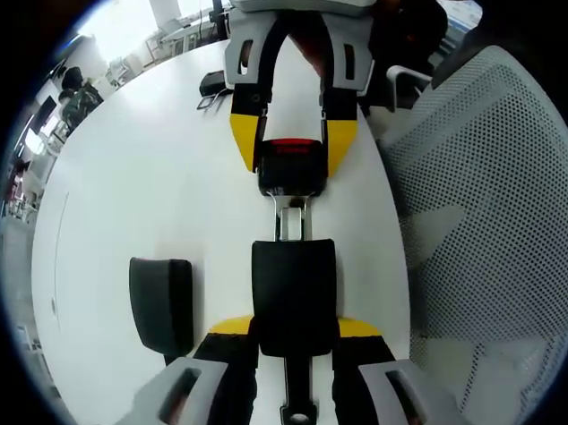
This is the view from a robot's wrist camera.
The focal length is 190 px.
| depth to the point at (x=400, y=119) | 14.8 cm. |
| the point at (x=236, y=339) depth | 7.1 cm. |
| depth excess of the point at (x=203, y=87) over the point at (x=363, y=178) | 4.0 cm. |
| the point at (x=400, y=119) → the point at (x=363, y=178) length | 8.1 cm. |
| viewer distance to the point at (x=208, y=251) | 13.7 cm. |
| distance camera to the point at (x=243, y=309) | 12.1 cm. |
